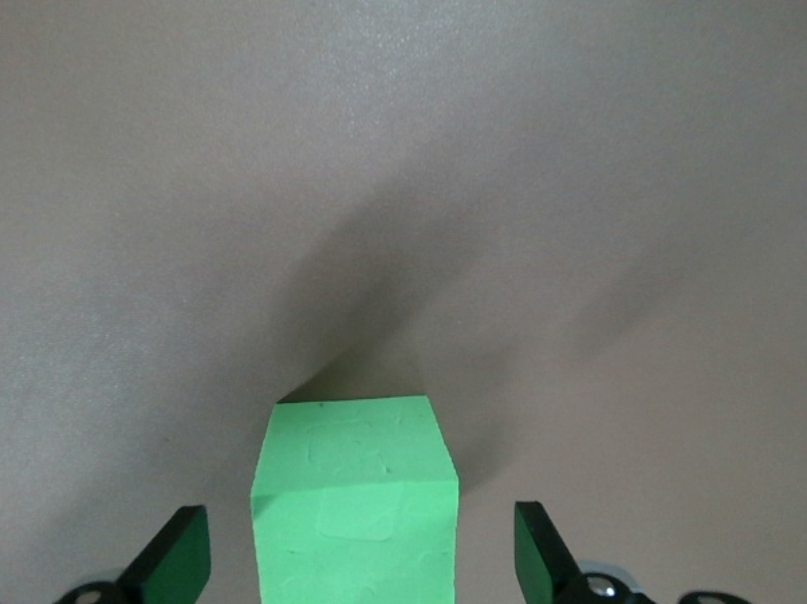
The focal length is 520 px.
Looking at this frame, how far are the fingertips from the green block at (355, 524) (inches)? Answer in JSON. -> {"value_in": 0.6}
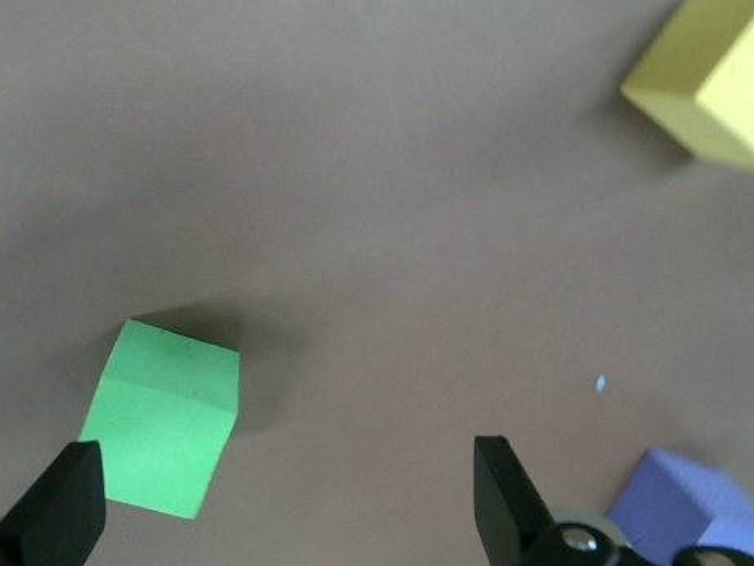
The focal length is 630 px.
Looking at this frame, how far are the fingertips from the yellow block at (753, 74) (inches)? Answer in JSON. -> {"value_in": 9.7}
